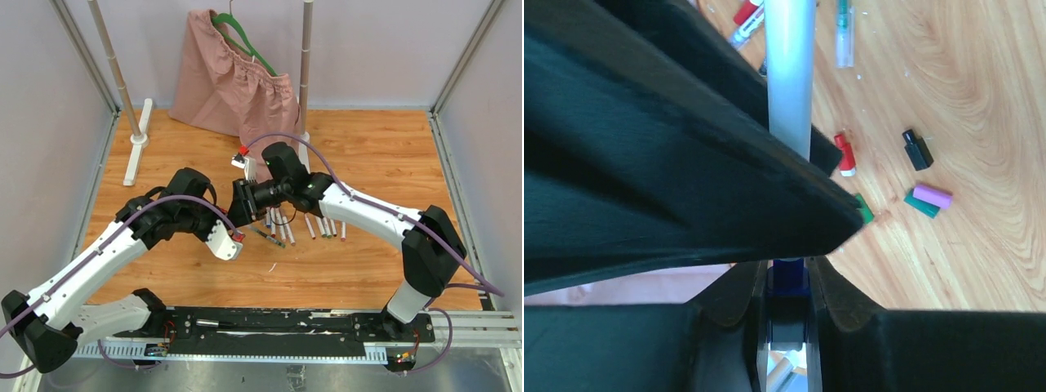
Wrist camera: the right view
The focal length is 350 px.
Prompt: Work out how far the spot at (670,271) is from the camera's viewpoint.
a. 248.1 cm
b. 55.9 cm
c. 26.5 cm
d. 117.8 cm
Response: b

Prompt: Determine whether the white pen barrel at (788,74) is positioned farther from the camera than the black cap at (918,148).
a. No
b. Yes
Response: a

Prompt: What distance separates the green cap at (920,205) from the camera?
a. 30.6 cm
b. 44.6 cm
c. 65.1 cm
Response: a

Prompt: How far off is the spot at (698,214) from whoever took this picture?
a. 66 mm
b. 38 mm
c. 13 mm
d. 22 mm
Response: a

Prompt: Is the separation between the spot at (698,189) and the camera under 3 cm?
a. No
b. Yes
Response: a

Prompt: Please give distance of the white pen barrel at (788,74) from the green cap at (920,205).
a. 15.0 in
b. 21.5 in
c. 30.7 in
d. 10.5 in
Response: d

